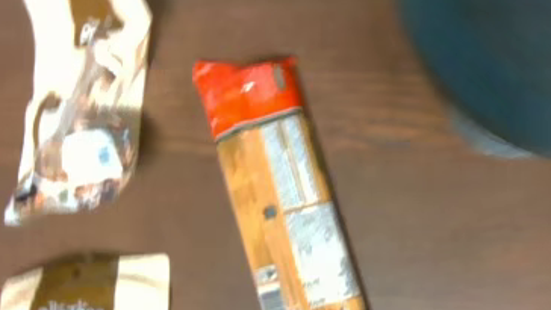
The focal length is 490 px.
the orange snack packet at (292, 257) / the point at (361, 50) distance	7.8 in
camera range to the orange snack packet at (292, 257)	15.8 in
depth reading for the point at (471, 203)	16.0 in
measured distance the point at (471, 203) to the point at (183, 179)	10.3 in
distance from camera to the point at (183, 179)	18.6 in
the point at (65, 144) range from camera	17.6 in
